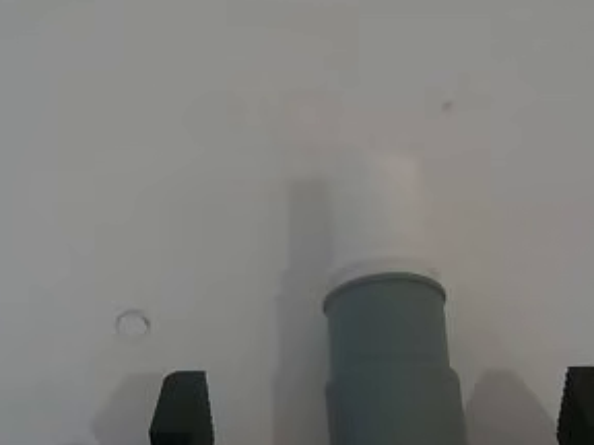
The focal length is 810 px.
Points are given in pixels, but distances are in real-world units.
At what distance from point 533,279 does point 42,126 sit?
12.4 centimetres

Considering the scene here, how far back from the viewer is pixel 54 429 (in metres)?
0.171

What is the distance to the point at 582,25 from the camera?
21.5 centimetres

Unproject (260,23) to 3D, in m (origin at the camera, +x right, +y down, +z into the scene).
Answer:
(-0.009, -0.052, 0.220)

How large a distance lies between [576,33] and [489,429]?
11.0cm

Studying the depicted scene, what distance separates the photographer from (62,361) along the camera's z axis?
0.178m

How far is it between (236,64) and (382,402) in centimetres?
10.8

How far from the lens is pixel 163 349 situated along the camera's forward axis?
0.179 metres

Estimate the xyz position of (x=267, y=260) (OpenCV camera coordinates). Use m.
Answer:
(-0.007, 0.009, 0.189)

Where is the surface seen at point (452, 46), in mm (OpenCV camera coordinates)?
(41, -46, 214)

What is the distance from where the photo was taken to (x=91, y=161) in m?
0.203

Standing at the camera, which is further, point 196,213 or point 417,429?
point 196,213

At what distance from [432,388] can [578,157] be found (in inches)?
3.33

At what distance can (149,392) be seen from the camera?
0.174m

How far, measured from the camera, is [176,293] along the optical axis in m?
0.185

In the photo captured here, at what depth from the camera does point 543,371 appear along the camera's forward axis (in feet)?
0.562

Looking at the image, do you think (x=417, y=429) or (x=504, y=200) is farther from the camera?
(x=504, y=200)

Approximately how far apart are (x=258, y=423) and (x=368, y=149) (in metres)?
0.072

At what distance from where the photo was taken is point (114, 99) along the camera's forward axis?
211 millimetres

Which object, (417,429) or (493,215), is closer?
(417,429)

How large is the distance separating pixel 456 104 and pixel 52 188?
10.1 centimetres
